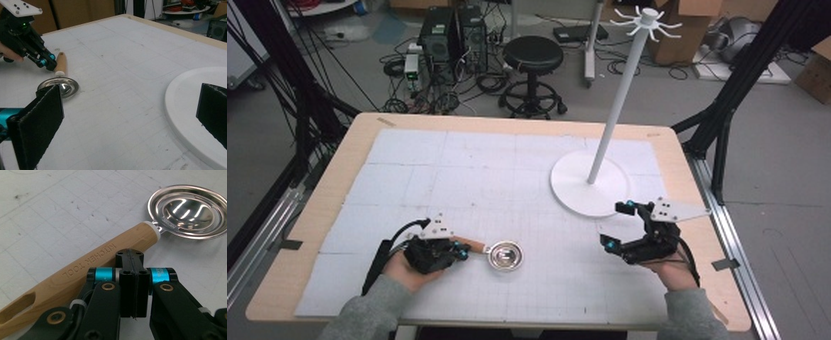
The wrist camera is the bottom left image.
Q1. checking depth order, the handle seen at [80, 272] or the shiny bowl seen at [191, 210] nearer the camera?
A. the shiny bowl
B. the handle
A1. B

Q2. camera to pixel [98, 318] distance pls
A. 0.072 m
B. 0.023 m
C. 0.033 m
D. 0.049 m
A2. D

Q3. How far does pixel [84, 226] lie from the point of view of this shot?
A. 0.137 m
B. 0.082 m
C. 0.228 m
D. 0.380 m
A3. A

